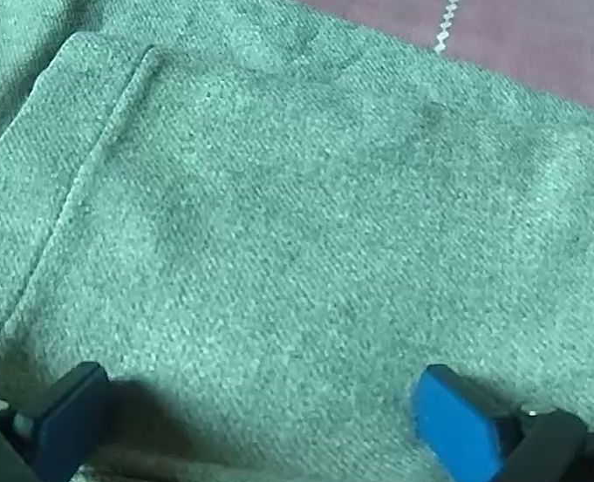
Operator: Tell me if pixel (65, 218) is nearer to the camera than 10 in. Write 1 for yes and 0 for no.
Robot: 1
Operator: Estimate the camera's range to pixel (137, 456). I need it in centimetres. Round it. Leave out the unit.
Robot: 13
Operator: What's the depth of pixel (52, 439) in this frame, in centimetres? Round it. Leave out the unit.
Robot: 10
